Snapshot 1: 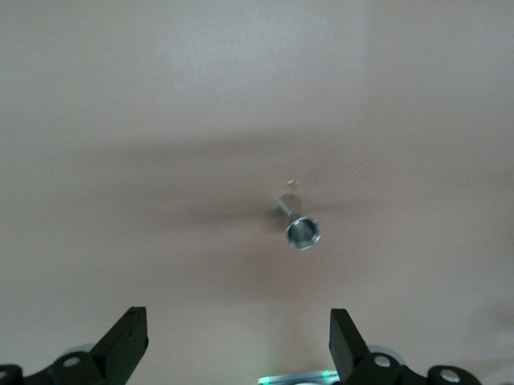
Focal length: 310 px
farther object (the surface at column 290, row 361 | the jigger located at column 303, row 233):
surface at column 290, row 361
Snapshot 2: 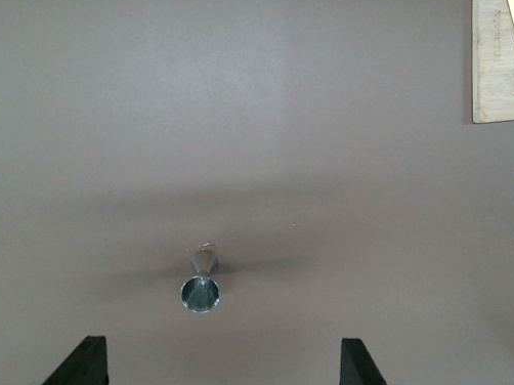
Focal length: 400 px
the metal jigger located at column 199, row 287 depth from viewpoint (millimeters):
489
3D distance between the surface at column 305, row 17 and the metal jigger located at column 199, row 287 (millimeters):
386
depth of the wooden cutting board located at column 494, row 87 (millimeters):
563
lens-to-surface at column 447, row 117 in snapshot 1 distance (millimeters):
509
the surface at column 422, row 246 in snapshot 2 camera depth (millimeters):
620
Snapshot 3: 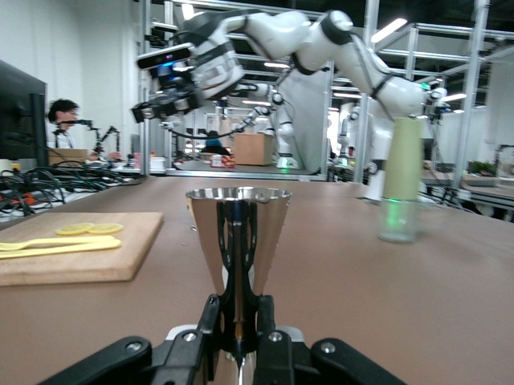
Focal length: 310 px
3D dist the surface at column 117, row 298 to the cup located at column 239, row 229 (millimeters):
276
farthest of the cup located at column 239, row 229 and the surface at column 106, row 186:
surface at column 106, row 186
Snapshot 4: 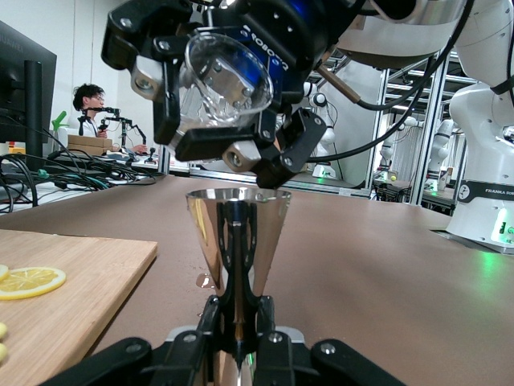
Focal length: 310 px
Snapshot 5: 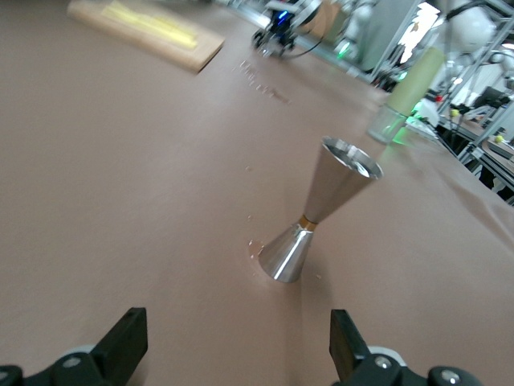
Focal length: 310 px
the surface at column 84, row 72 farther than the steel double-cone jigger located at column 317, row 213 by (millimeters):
157
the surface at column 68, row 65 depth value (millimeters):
391
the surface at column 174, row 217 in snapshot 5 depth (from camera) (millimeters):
263
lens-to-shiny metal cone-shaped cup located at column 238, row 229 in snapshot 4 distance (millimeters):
120
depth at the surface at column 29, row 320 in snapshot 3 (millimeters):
284
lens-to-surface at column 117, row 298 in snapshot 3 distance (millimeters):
332
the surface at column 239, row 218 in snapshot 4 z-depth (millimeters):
120
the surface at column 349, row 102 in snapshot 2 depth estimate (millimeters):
568
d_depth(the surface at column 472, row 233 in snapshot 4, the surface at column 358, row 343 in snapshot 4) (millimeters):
471
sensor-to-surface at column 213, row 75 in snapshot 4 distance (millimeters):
182
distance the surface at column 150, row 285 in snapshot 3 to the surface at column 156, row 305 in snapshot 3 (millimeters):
52
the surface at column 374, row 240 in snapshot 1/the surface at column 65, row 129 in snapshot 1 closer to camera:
surface at column 65, row 129 in snapshot 1
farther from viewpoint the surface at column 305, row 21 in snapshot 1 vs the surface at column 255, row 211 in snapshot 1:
surface at column 255, row 211 in snapshot 1
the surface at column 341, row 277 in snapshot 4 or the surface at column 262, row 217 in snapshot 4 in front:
surface at column 262, row 217 in snapshot 4
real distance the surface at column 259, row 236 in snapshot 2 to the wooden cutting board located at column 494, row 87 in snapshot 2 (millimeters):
397
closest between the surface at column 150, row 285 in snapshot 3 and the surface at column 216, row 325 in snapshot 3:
surface at column 216, row 325 in snapshot 3
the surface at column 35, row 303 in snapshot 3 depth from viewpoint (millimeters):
314
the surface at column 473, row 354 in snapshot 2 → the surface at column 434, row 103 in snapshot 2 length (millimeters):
424
